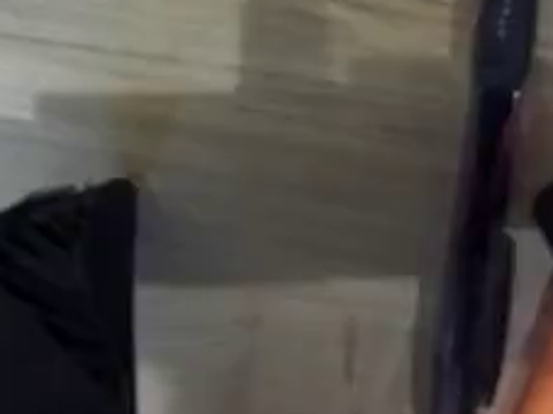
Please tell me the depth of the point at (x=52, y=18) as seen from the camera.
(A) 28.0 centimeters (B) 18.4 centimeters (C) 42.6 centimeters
B
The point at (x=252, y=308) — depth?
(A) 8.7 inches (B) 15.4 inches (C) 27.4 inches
A
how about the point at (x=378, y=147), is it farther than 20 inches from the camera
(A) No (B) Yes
A
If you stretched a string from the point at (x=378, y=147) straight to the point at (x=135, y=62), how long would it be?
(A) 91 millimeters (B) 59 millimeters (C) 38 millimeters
B
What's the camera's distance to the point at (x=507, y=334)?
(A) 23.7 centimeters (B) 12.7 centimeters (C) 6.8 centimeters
A
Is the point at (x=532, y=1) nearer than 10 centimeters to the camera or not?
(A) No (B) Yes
A
